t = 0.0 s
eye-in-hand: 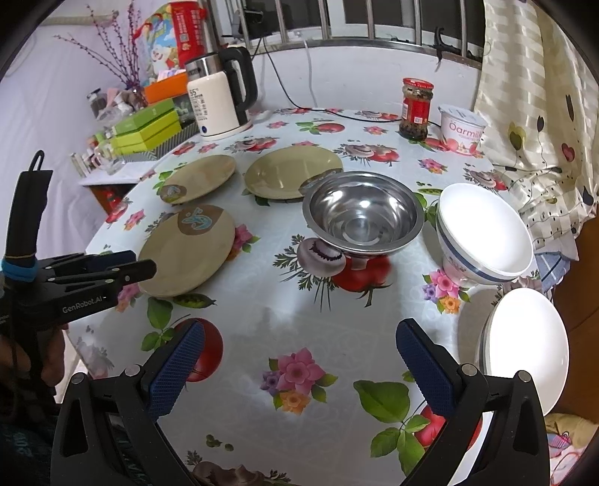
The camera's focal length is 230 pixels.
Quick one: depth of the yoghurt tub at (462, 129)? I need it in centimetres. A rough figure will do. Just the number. 32
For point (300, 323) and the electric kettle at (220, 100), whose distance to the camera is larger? electric kettle at (220, 100)
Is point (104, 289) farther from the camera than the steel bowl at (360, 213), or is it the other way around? steel bowl at (360, 213)
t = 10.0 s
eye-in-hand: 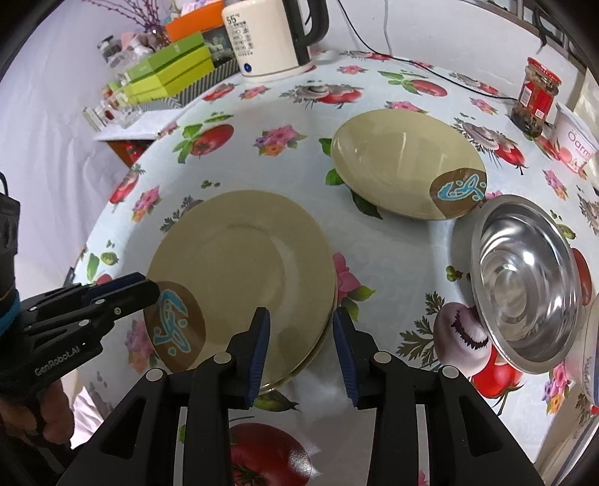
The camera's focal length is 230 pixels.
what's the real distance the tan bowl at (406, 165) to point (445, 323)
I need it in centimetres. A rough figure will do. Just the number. 14
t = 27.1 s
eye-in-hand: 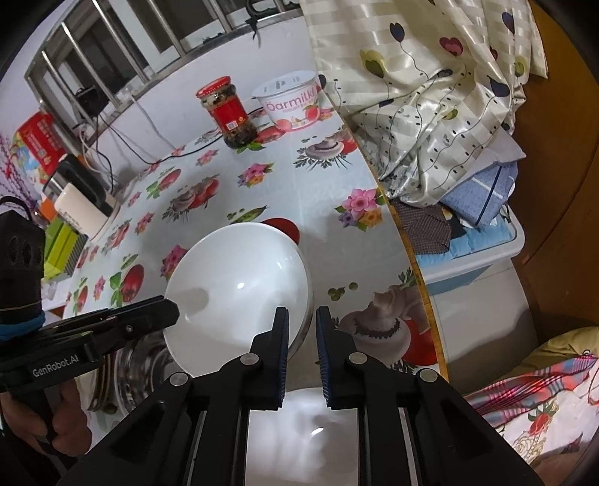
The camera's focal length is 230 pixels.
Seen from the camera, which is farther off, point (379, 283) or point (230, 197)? point (230, 197)
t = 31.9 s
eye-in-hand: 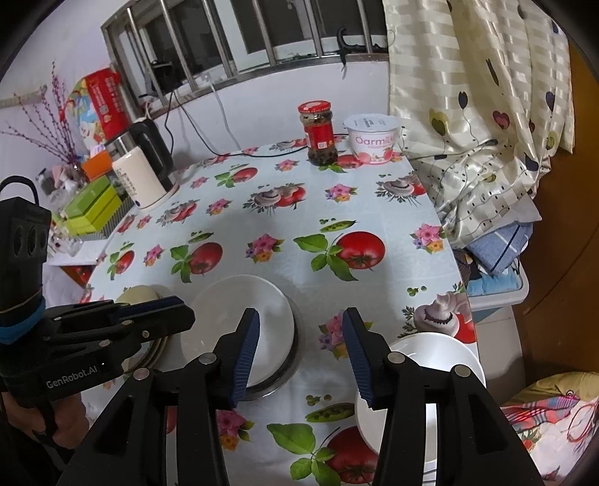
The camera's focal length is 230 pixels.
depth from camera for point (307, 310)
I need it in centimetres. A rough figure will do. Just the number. 27
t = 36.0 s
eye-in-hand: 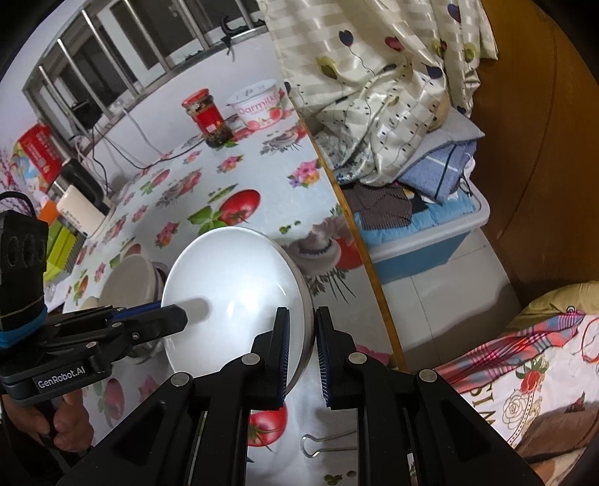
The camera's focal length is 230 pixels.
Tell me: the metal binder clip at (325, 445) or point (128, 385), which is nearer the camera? metal binder clip at (325, 445)
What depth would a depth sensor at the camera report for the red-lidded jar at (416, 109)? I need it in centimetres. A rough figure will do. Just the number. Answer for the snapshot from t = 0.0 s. 35
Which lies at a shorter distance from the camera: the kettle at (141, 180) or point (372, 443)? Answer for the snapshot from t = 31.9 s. point (372, 443)
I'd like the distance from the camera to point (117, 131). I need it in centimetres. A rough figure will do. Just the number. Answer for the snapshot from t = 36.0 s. 54
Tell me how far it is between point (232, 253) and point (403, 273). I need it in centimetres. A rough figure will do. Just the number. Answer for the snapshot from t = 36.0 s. 77
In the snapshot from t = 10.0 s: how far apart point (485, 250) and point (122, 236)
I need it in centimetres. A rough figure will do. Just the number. 38
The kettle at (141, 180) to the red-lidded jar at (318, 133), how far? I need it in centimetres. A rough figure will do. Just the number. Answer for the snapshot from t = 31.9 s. 45
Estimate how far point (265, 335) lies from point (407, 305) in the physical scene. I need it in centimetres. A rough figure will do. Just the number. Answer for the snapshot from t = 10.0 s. 10
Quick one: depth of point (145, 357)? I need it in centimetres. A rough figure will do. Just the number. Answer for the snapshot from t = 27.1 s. 21
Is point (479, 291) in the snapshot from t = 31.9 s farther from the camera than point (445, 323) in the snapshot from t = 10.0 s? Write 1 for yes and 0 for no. 1
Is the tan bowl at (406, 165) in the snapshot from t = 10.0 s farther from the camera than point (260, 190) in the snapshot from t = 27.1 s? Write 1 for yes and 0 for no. 0
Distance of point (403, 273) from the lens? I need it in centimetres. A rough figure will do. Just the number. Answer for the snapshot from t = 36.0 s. 79
